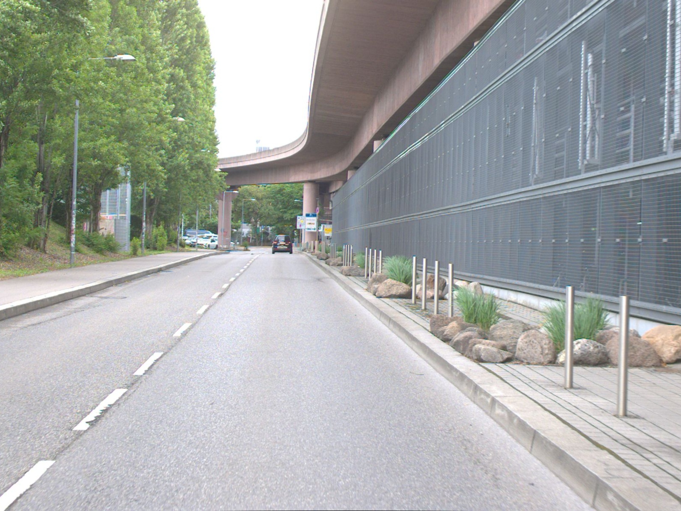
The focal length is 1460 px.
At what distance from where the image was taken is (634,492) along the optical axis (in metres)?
8.04

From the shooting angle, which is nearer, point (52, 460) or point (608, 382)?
point (52, 460)

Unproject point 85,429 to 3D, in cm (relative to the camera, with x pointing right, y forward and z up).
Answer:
(-201, 1149, -136)

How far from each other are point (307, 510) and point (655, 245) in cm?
1137

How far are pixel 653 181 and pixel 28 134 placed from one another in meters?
37.2

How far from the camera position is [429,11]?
184ft

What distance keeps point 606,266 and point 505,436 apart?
10708 millimetres

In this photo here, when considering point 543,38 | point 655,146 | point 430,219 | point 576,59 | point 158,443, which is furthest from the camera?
point 430,219

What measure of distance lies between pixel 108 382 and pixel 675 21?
328 inches

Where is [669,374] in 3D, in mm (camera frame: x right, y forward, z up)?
(3390, 15032, -1218)

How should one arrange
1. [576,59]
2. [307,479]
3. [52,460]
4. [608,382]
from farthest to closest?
[576,59] → [608,382] → [52,460] → [307,479]

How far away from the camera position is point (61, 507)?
326 inches

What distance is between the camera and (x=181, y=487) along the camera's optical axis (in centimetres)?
889

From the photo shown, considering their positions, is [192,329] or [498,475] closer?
[498,475]

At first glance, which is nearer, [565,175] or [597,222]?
[597,222]

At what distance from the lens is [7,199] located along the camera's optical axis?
51.6 metres

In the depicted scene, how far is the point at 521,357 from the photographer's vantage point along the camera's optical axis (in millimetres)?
15809

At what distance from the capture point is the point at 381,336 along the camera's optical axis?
2215 centimetres

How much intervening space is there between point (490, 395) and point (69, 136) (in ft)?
163

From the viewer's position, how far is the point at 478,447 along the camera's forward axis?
35.2 ft

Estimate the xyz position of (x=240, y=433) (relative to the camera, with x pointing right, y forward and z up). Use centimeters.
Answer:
(-78, 1135, -138)

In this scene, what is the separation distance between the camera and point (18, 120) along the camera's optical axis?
51.7 meters

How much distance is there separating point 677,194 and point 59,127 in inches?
1852
